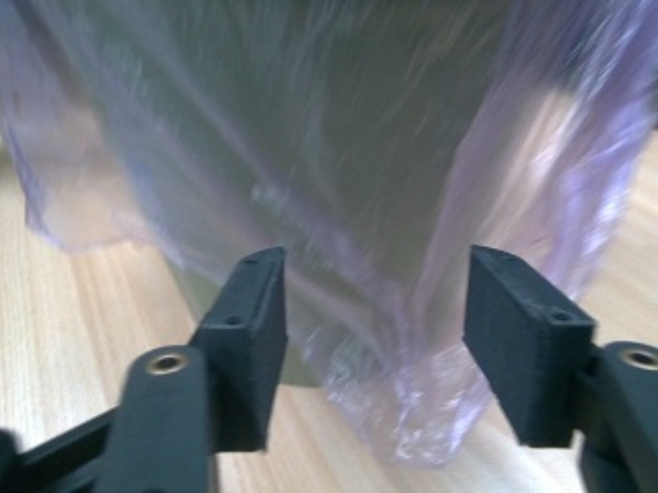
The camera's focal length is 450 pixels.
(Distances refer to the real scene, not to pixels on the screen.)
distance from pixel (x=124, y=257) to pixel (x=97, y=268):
17 mm
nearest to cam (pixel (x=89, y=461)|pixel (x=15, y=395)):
pixel (x=89, y=461)
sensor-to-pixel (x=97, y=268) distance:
288 mm
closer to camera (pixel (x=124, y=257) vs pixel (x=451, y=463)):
pixel (x=451, y=463)
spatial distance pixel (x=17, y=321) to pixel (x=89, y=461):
239 mm
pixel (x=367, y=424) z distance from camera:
198 mm
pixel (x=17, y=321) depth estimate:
255 mm
